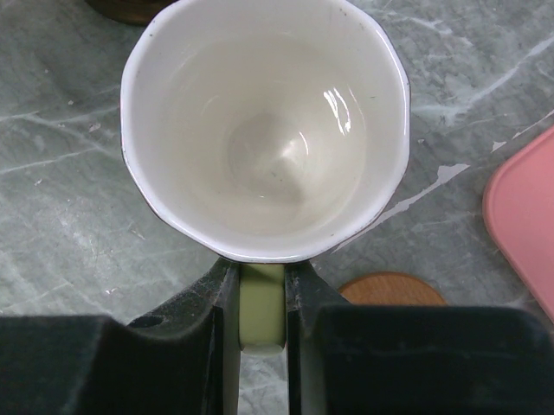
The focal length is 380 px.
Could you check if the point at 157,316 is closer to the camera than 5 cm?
no
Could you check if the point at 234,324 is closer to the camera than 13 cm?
yes
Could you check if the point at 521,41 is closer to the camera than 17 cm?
no
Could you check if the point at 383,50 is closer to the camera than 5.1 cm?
no
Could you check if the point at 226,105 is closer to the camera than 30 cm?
yes
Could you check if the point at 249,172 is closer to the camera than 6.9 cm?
no
